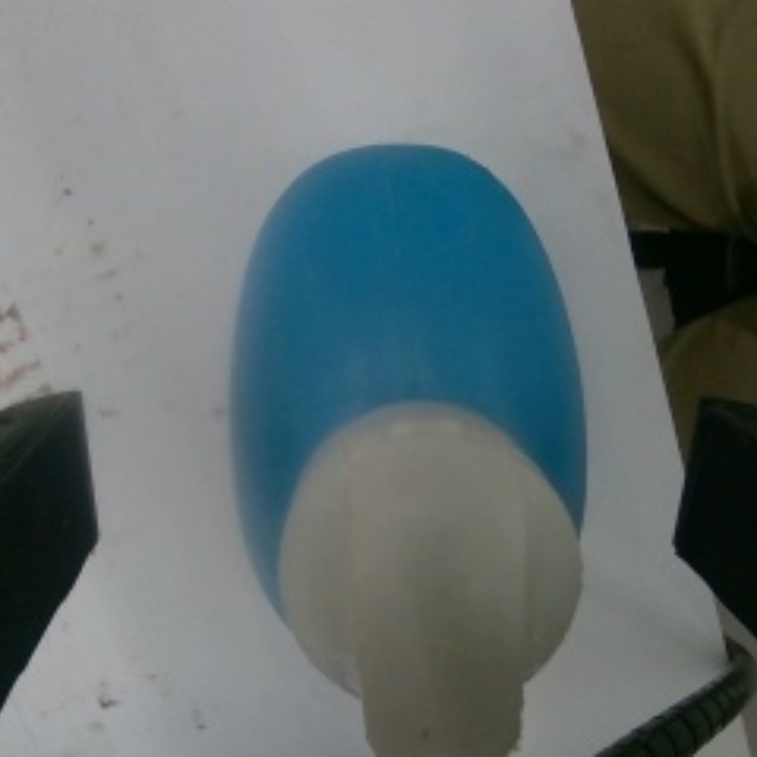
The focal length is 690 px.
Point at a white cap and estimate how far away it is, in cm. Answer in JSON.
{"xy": [430, 566], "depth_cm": 6.7}
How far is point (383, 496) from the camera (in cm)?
7.2
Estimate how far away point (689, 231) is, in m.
0.472
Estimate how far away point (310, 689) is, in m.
0.299
